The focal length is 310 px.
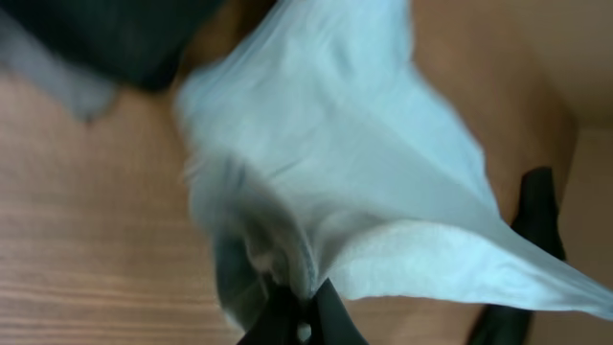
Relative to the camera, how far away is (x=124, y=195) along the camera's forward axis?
224 millimetres

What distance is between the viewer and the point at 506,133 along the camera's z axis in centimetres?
60.0

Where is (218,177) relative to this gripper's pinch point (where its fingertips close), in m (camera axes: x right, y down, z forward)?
(-0.070, -0.030, 0.155)

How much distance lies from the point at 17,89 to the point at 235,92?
0.428 feet

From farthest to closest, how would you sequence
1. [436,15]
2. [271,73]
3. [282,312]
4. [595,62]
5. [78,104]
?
[595,62] > [436,15] > [271,73] > [78,104] > [282,312]

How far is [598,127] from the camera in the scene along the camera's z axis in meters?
0.926

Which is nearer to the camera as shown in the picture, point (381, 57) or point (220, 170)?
point (220, 170)

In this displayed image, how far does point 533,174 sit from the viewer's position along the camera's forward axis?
0.714m

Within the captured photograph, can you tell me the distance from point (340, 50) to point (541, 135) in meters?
0.676

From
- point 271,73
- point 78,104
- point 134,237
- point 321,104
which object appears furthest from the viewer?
point 321,104

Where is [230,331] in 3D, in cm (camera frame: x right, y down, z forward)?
(-7.3, 15.0, 29.4)

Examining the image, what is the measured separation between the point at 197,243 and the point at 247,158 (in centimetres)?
8.4

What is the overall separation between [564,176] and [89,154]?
3.748 feet

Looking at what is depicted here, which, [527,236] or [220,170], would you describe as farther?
[527,236]

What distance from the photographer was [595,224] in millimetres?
879

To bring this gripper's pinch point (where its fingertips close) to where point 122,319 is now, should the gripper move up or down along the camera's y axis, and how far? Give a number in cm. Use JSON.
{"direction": "down", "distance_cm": 7.8}

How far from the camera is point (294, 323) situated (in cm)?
7.2

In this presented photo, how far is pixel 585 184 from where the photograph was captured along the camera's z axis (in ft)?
3.005

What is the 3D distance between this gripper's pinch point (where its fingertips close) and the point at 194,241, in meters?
0.191

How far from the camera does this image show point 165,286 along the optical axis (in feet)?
0.824

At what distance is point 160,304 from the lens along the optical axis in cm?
25.1

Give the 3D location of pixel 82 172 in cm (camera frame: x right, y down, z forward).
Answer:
(-15.0, 0.0, 20.6)

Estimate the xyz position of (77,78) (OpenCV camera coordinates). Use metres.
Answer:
(-0.141, -0.059, 0.189)

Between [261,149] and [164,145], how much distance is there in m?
0.075

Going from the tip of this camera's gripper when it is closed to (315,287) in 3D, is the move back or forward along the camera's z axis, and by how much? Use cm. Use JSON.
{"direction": "back", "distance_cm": 1.7}

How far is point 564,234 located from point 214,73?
1.109m

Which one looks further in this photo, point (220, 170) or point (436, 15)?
point (436, 15)
